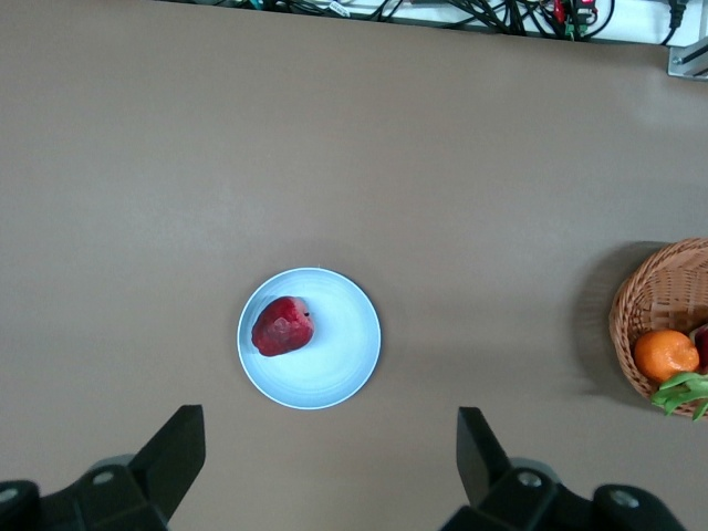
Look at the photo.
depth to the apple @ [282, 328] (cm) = 54.3
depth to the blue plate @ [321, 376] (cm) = 61.0
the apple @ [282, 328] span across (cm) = 7.9
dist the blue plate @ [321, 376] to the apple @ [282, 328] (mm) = 112
